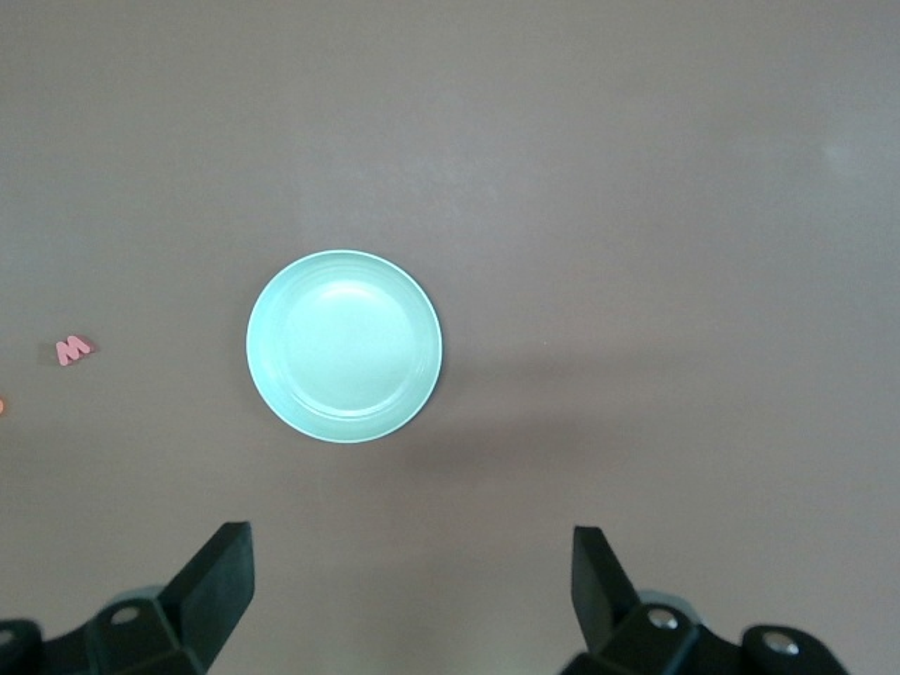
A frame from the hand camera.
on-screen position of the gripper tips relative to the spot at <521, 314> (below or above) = below
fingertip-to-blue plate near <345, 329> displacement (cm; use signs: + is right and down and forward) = -9.9, -2.3, 41.4
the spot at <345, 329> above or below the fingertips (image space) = above
